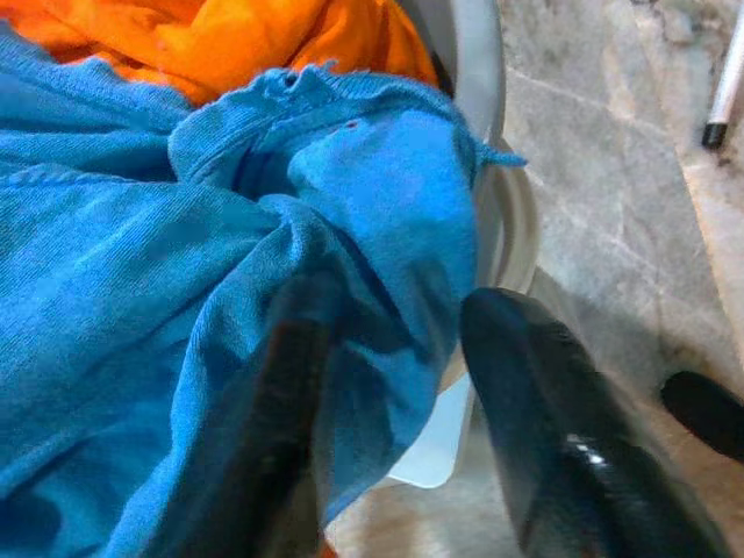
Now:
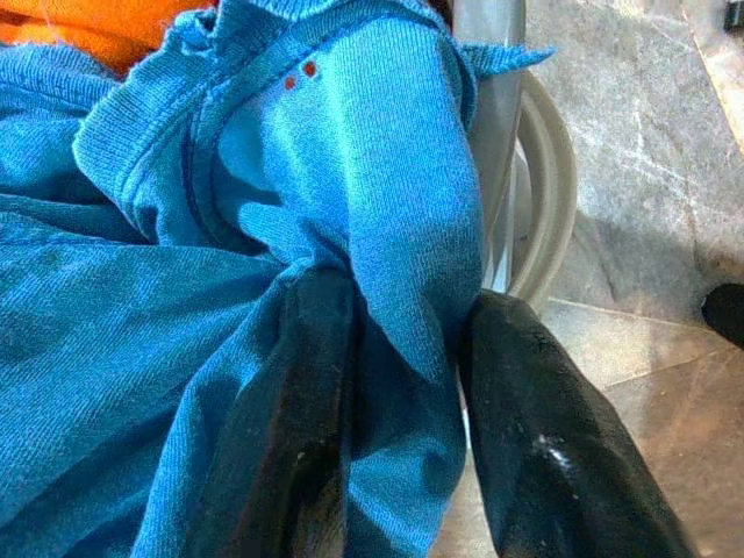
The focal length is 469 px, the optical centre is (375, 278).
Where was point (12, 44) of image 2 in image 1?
[130, 81]
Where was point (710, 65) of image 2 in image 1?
[688, 173]
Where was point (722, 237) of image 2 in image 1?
[685, 327]
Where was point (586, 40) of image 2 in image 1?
[582, 132]
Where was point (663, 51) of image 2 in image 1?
[647, 154]
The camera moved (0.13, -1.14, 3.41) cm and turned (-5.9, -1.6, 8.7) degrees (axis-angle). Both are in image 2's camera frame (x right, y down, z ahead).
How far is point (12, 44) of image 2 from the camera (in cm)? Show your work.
Match in image 1: (130, 81)
Lens distortion: small
With the camera's turn undone = (130, 81) rotated by (5.9, 1.6, -8.7) degrees = (104, 66)
Shift in x = 104 - 12 = 92 px
Pixels from centre = 104 - 375 = -271 px
Depth = (focal length * move right - pixels from centre * move ahead) / shift = (469 * 0.13 - (-271) * 3.41) / 92 = (60.97 - (-924.11)) / 92 = 985.08 / 92 = 10.7 cm
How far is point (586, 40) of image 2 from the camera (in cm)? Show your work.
Match in image 1: (582, 132)
Lens distortion: small
With the camera's turn undone = (582, 132) rotated by (5.9, 1.6, -8.7) degrees = (577, 42)
Shift in x = 577 - 586 = -9 px, too small to triangulate
Estimated depth ≈ 65.4 cm
